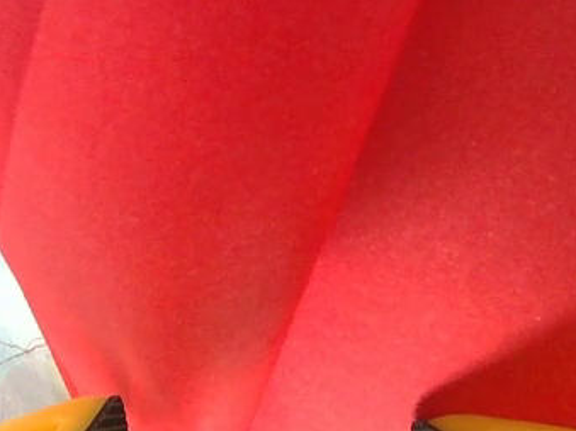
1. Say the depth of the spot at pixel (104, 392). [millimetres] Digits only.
101
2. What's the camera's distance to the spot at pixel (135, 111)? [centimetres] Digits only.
6.4
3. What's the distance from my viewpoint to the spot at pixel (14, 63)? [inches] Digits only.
2.7
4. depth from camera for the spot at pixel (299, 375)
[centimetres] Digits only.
8.3
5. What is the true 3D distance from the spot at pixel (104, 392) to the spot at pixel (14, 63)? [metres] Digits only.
0.053
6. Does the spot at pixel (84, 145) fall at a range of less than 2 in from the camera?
no
